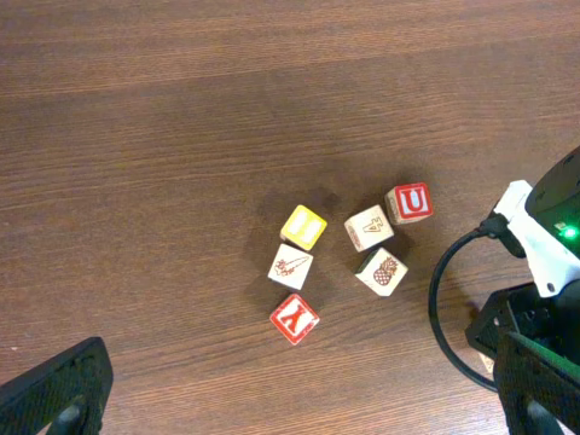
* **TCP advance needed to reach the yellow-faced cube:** 230mm
